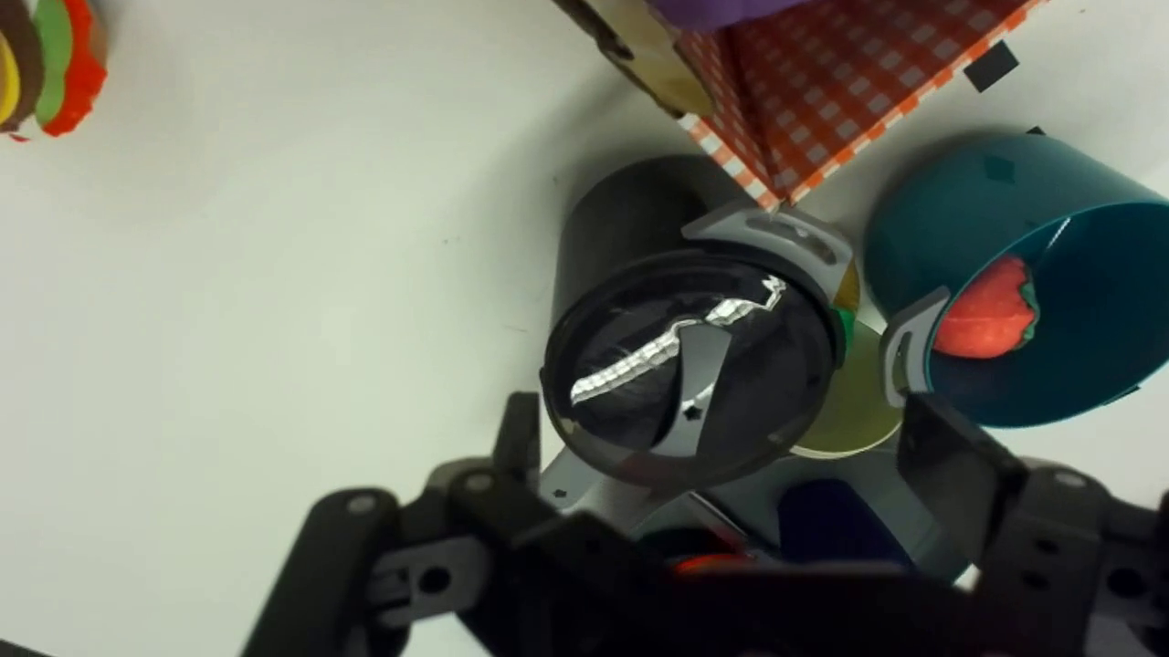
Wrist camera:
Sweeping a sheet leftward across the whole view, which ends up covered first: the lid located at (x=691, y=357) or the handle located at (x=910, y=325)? the handle
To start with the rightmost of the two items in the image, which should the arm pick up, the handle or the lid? the handle
